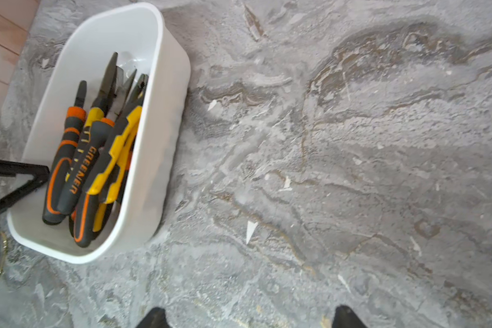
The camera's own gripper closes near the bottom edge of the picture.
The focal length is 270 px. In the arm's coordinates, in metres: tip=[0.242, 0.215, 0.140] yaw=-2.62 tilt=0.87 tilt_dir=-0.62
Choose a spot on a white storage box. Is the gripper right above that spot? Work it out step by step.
White storage box: at (128, 31)
Where the gripper would land: (330, 290)
Gap right in the picture ≈ -0.200 m
Gap up in the picture ≈ 0.254 m
Picture right, in the arm's axes = (cos(yaw), sin(yaw)) = (cos(-2.62), sin(-2.62)) = (-0.867, -0.498)
Picture up, in the arm's axes = (-sin(yaw), cos(yaw)) = (0.498, -0.867)
Move = gap right × picture right + gap up × picture up = -0.200 × (-0.867, -0.498) + 0.254 × (0.498, -0.867) = (0.300, -0.121) m
New position = tip + move = (0.242, 0.215) + (0.300, -0.121) = (0.542, 0.094) m
Distance to move = √(0.300² + (-0.121)²) = 0.323 m
Lined up (within 0.02 m)? 0.323 ≥ 0.02, so no
